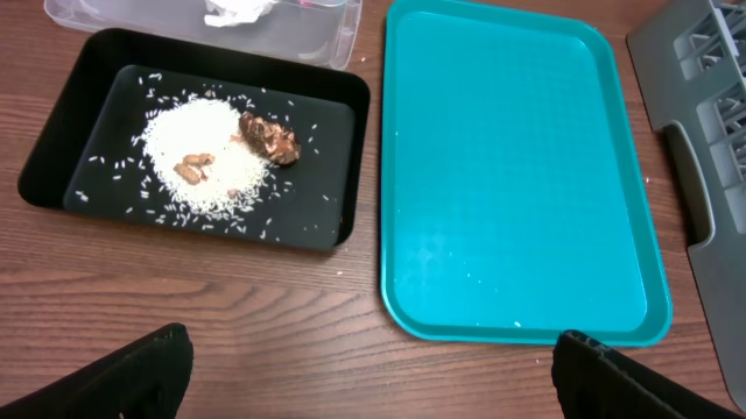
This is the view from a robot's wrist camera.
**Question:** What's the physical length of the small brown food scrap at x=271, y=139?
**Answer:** 2.4 inches

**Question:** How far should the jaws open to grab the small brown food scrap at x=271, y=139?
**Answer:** 1.4 inches

